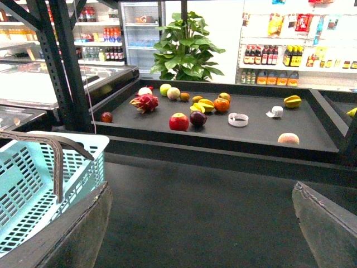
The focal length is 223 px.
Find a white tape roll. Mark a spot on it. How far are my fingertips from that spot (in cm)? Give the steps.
Where the fingertips would meet: at (196, 186), depth ~ 10.0 cm
White tape roll: at (238, 119), depth ~ 113.9 cm
Forward = object depth - fingertip depth = 113.9 - 10.0 = 103.9 cm
Right of the fingertips ~ 30.1 cm
Down from the fingertips ~ -11.3 cm
Total distance = sqrt(forward**2 + right**2 + down**2) = sqrt(103.9**2 + 30.1**2 + (-11.3)**2) = 108.8 cm
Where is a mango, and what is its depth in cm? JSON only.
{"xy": [289, 138], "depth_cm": 90.9}
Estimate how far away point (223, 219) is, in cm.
61.9
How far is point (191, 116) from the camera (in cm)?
110.9
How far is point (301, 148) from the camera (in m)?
0.815
